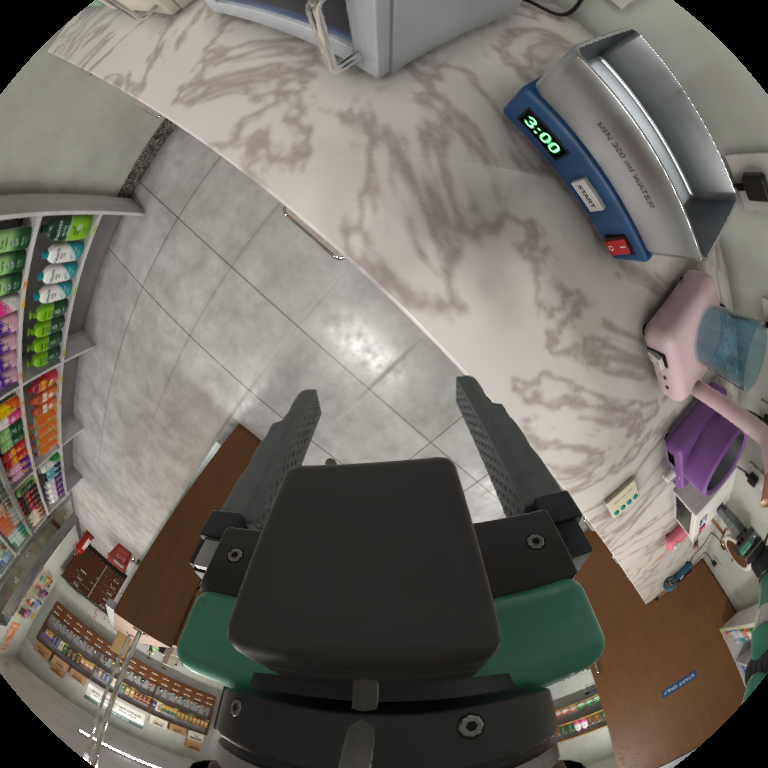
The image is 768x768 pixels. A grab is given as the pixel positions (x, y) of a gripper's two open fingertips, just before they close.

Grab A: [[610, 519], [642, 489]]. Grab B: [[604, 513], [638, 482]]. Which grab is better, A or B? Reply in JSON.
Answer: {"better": "B", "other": "slips"}

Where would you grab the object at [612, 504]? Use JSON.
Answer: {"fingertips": [[602, 508], [638, 481]]}

